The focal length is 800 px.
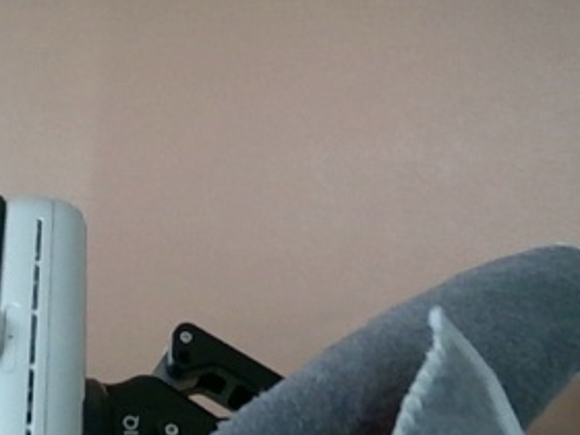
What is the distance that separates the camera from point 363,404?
0.181 metres

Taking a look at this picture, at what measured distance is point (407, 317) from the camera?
0.204 meters

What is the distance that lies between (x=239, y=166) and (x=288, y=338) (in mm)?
134

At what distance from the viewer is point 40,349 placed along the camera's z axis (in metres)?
0.221

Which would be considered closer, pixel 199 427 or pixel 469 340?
pixel 469 340

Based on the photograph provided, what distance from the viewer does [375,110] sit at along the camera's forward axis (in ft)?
1.849

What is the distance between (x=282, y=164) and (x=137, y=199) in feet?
0.422

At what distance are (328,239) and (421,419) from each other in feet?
1.311

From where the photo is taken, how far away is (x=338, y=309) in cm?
55.9

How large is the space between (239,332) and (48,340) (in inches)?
14.61

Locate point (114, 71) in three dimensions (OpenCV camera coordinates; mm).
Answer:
(-146, -121, 660)

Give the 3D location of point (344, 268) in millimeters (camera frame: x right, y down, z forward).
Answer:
(37, 35, 561)

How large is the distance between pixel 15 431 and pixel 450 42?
42.2cm

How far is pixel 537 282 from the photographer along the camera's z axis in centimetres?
22.1

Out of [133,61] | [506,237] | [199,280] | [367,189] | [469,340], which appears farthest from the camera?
[133,61]

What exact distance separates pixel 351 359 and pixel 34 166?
0.554 meters

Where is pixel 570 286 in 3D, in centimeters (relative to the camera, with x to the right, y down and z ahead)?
(7.7, 1.9, 22.3)

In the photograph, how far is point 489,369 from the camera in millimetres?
189

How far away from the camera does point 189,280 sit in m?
0.610

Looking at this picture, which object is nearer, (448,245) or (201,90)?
(448,245)

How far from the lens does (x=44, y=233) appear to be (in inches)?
9.37

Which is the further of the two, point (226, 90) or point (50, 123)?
point (50, 123)

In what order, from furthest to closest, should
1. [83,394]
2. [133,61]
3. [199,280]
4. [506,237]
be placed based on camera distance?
[133,61]
[199,280]
[506,237]
[83,394]
